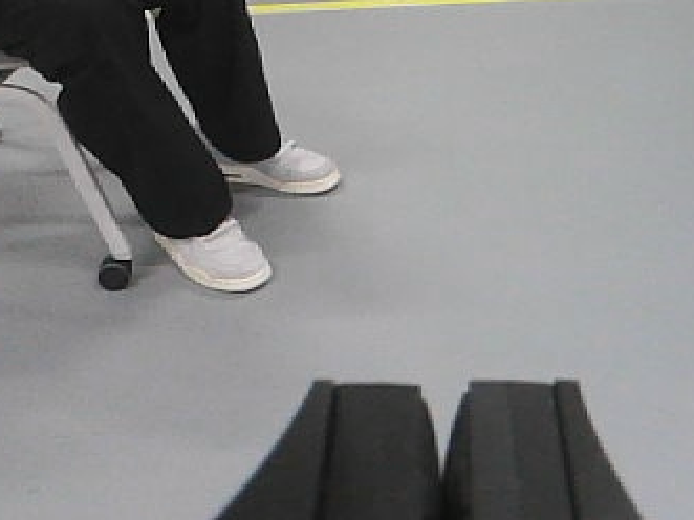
Operator: Ranking point x=588, y=15 and point x=688, y=382 by distance from the camera, which comes out farther? Answer in a sentence.
Robot: That's point x=588, y=15.
Operator: From the camera, how far is point x=68, y=149 (feet)? Tell me briefly.
Robot: 5.2 feet or so.
Operator: Estimate depth: point x=502, y=485. Report lengths in feet. Answer in a sentence.
Robot: The camera is 0.4 feet from point x=502, y=485.
Operator: How far is point x=250, y=122 from me, looking through this camera (feet)? Answer in a sentence.
Robot: It's about 5.9 feet away.
Operator: how far is point x=688, y=382 from point x=395, y=101 in real life
Report lengths in feet. Answer in a sentence.
Robot: It's about 3.3 feet.
Operator: Find the distance between point x=395, y=101 and the camera. Report lengths in feet. Answer in a sentence.
Robot: Point x=395, y=101 sits about 7.2 feet away.
Operator: What's the z-distance of point x=367, y=11 from the camera (feet)? Answer in a sentence.
Robot: Its depth is about 8.6 feet.
Operator: What is the distance between point x=502, y=485 and point x=367, y=11, measured point to point (feet)? Tell me briefly.
Robot: Approximately 8.6 feet.
